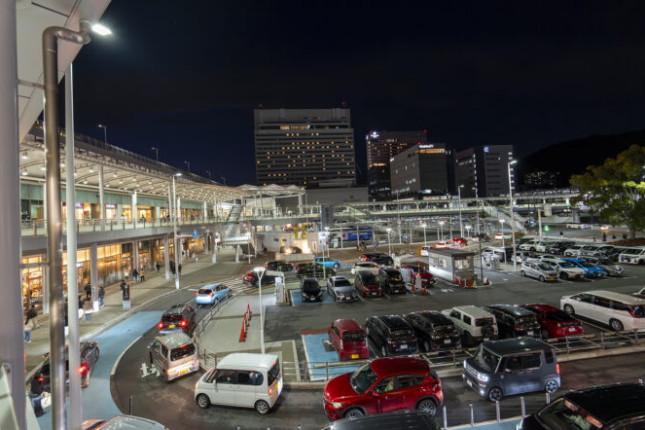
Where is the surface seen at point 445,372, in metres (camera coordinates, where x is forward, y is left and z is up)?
(10.86, -3.85, -4.94)

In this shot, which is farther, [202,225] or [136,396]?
[202,225]

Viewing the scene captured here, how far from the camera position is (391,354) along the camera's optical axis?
11.7 meters

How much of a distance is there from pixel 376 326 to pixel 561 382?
5.85m

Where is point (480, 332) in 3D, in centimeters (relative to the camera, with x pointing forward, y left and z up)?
(1265, -578, -430)

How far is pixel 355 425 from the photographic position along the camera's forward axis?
6.27m

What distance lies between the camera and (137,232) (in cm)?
2494

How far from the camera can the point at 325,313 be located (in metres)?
18.4

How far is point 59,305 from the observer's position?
3.25m

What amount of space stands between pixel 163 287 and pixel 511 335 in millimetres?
23369

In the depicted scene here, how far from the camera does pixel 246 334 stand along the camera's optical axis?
15285 millimetres

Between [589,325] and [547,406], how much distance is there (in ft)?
34.0

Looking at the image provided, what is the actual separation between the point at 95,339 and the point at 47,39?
16358 mm

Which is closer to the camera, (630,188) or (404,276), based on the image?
(404,276)

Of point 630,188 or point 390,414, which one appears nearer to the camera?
point 390,414

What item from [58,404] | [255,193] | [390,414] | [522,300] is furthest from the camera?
[255,193]

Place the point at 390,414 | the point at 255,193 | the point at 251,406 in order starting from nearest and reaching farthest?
the point at 390,414, the point at 251,406, the point at 255,193

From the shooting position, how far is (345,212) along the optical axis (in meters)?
58.7

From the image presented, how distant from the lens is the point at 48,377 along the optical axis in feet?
33.0

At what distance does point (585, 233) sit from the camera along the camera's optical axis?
168ft

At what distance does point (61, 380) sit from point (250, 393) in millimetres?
6686

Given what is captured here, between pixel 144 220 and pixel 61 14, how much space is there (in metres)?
25.7

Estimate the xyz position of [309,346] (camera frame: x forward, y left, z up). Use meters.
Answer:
(13.68, 0.52, -5.28)
